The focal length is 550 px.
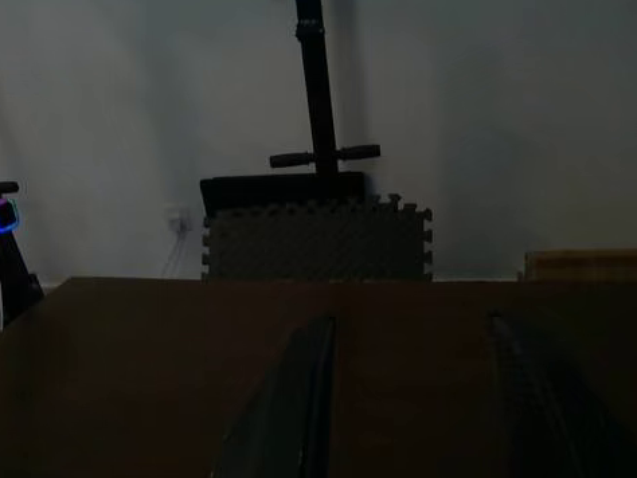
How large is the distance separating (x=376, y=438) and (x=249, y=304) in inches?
7.35

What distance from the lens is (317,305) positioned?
42.9cm

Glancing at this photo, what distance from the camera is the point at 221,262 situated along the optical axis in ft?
4.130

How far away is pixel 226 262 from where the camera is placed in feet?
4.115

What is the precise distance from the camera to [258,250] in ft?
4.038

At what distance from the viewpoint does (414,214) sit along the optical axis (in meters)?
1.142

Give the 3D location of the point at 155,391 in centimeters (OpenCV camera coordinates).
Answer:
(-10.2, 9.6, 34.7)

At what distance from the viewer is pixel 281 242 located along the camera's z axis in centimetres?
121.6

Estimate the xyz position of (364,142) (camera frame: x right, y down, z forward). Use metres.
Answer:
(0.117, -0.236, 1.346)

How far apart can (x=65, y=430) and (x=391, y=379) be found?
193 millimetres

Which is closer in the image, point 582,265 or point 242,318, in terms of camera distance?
point 242,318

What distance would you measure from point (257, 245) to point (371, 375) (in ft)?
3.003

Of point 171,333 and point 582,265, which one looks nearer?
point 171,333

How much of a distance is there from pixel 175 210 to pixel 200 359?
119.9 centimetres

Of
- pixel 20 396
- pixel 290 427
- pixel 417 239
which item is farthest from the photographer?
pixel 417 239

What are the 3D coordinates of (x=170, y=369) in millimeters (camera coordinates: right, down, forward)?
(-98, 87, 367)

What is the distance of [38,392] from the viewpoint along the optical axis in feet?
1.174

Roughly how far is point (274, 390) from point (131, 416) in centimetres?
27.8

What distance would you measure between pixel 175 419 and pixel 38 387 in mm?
108

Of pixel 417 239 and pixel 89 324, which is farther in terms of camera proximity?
pixel 417 239

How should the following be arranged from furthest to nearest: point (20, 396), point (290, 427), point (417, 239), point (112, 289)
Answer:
point (417, 239) → point (112, 289) → point (20, 396) → point (290, 427)

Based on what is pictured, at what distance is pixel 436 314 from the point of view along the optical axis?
39.6 centimetres

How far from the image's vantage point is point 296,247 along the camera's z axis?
120.1cm
